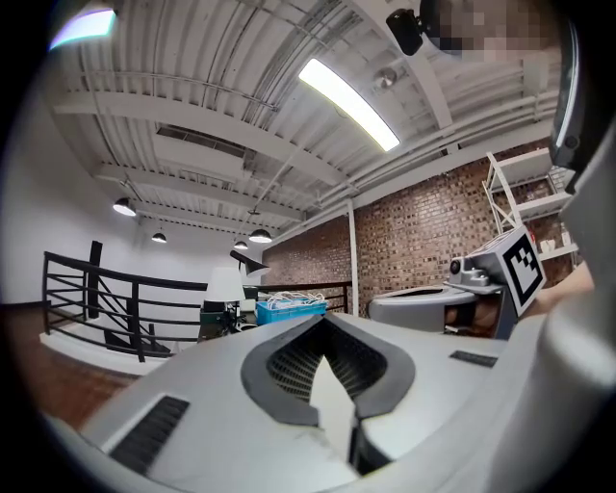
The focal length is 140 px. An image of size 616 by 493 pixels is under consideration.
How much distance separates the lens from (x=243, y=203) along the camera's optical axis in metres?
2.722

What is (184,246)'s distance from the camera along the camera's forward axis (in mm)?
3177

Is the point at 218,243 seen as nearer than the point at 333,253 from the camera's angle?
No

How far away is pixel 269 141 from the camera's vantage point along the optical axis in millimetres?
1534

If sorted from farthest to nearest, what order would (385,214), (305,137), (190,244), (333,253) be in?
(190,244), (333,253), (385,214), (305,137)

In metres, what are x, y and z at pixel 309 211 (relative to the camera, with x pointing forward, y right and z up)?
(3.075, -0.106, 0.725)

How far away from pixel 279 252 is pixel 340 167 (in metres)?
2.569

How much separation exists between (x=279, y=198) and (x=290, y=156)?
1.108 m

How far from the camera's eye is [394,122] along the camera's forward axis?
1.281 m

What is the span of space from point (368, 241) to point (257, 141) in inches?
79.02

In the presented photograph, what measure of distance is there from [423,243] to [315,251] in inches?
72.39

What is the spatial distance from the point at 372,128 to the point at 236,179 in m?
2.266

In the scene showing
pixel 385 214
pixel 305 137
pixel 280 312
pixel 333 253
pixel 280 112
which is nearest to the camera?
pixel 280 312

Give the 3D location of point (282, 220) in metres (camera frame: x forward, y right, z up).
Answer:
(3.375, -0.757, 0.594)

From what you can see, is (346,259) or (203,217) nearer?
(346,259)

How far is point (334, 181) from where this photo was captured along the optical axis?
1.995 metres

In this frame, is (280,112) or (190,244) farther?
(190,244)

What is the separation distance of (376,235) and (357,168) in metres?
1.036

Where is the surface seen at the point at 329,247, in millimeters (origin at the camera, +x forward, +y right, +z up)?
(2577, 273, -53)

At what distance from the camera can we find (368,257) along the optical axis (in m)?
2.026

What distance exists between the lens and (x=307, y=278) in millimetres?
2895

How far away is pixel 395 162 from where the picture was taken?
5.129 ft

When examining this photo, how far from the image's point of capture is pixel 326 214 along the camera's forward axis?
265.9 centimetres
